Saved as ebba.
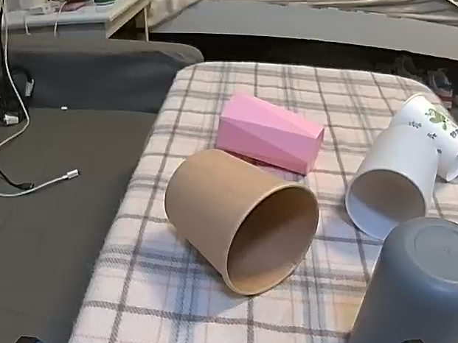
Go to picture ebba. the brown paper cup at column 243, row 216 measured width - 7.7 cm.
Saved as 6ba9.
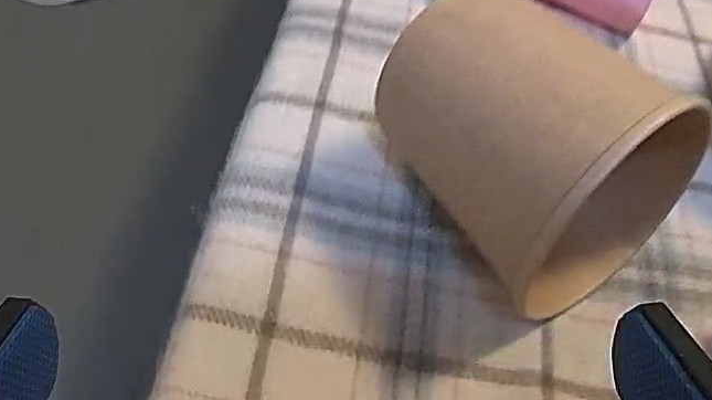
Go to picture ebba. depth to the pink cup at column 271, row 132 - 43.0 cm.
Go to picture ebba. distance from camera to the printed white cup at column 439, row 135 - 42.3 cm.
